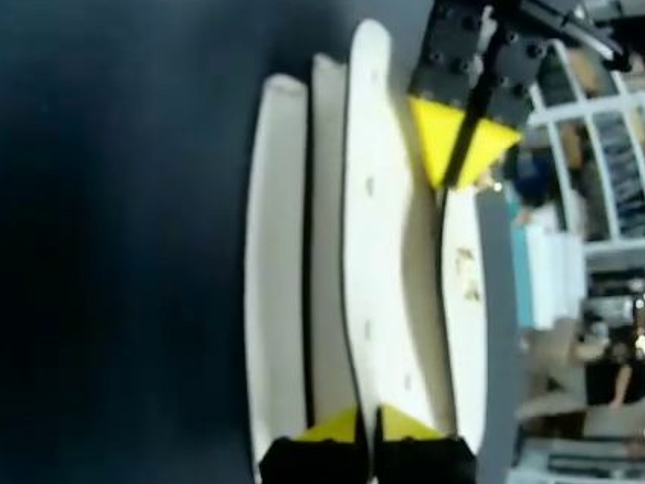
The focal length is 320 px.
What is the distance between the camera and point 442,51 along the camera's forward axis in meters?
0.108

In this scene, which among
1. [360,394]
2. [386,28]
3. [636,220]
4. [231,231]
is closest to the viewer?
[360,394]

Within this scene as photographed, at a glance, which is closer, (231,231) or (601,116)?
(231,231)

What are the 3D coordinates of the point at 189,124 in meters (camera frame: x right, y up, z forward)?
(-0.057, 0.051, 0.125)

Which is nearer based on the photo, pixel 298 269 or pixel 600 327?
pixel 298 269

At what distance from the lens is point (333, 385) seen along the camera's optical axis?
0.115 meters

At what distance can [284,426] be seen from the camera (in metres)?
0.121

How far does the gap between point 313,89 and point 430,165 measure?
8.0 centimetres

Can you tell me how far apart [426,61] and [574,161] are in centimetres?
280.2

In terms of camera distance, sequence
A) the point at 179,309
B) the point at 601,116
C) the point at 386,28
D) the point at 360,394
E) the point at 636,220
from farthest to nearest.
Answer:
the point at 601,116 → the point at 636,220 → the point at 386,28 → the point at 179,309 → the point at 360,394

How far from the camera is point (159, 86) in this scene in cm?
11.6

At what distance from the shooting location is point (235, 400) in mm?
118

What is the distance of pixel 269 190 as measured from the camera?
0.465ft

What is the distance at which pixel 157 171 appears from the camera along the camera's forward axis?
4.47 inches

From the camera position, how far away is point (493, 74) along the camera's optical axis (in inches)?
4.32

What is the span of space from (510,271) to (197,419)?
1.341 ft

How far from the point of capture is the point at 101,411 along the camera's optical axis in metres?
0.082

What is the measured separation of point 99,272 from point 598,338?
4.266 m

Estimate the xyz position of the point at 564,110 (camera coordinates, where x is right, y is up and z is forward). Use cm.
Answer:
(200.1, 122.9, 206.2)

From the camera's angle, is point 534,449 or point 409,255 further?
point 534,449

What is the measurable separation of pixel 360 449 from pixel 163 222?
0.335 feet

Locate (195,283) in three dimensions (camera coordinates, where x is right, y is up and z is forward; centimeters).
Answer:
(-4.9, -1.4, 11.8)

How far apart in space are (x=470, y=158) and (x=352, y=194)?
0.061 metres
